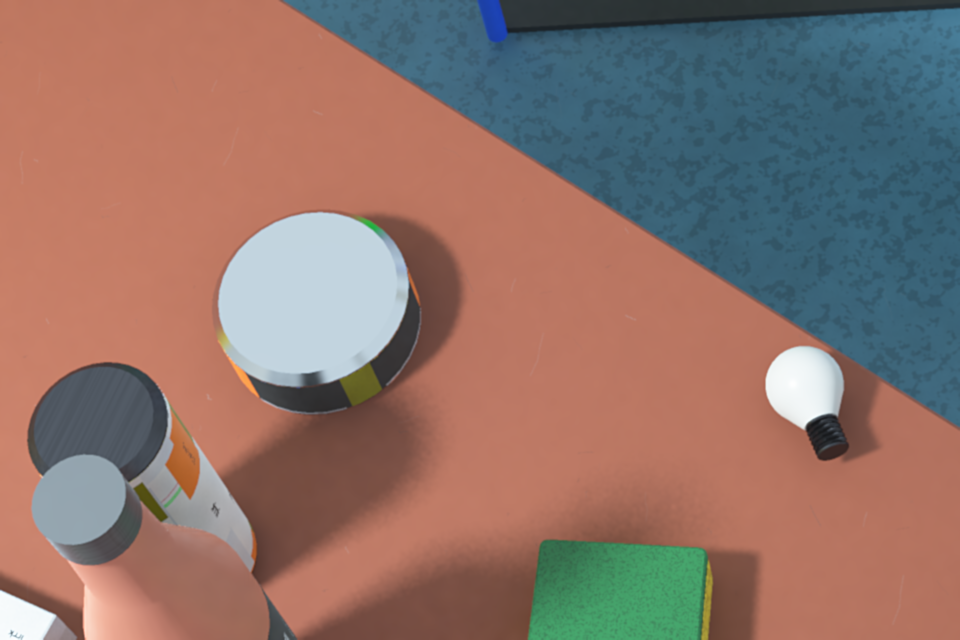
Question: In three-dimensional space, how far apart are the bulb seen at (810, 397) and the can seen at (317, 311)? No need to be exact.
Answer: Roughly 207 mm in a straight line.

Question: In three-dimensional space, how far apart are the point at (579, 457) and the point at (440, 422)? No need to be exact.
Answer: Roughly 62 mm in a straight line.

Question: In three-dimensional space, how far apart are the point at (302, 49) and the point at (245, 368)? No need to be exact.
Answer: Roughly 185 mm in a straight line.

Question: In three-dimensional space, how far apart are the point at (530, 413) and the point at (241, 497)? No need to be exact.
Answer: Roughly 126 mm in a straight line.

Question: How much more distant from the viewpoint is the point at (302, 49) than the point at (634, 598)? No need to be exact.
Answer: About 187 mm further away.

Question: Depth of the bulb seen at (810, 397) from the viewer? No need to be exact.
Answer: Its depth is about 881 mm.

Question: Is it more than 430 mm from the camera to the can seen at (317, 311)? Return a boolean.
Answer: True

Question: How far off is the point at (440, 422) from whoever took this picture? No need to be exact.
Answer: It's roughly 934 mm from the lens.

